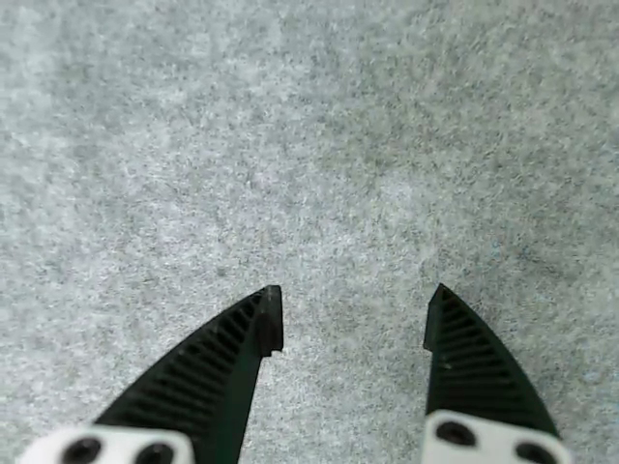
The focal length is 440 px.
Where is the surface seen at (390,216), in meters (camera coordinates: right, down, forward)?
(0.035, -0.004, 0.167)

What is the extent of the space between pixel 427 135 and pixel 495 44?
35 millimetres

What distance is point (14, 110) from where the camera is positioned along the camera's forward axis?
0.153 metres

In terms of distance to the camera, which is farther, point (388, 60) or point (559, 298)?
point (559, 298)

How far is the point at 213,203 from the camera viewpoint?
0.544 feet

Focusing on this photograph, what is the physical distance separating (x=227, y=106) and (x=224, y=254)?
0.057m

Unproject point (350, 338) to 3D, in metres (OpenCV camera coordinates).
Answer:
(0.022, 0.047, 0.186)

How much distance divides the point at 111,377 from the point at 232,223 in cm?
9.2

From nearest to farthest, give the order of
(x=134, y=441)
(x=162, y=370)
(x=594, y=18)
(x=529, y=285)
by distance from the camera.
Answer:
(x=134, y=441), (x=162, y=370), (x=594, y=18), (x=529, y=285)

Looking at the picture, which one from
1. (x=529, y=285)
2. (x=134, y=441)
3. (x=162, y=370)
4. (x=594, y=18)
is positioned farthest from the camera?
(x=529, y=285)

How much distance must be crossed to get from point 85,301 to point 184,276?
0.043 m

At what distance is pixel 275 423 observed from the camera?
0.202 m

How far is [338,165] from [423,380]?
0.344 ft

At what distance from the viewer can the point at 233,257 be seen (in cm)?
17.4

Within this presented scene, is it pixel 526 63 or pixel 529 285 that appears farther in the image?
pixel 529 285

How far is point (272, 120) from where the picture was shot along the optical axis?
154 millimetres

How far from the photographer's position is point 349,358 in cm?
19.0

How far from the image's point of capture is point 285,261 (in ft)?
0.570

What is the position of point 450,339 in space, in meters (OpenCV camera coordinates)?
(0.036, 0.026, 0.104)

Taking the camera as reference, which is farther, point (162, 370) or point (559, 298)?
point (559, 298)

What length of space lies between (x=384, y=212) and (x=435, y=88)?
0.047 m

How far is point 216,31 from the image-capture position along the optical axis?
5.69 inches

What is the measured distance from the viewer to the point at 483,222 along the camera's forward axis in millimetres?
168
